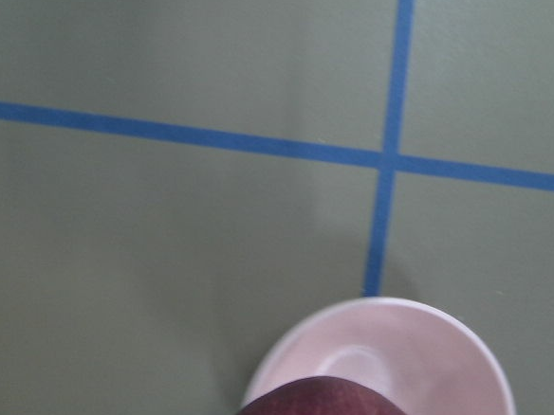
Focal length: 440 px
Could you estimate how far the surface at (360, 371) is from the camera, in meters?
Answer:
Approx. 0.244 meters
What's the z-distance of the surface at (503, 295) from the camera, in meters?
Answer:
Approx. 0.250 meters
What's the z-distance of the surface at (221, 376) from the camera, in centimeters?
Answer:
Approx. 24.5 centimeters
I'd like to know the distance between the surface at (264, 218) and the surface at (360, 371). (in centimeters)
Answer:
Approx. 10.1 centimeters
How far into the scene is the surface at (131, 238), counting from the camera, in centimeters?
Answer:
Approx. 24.7 centimeters
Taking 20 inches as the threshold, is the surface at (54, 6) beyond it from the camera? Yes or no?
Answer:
No
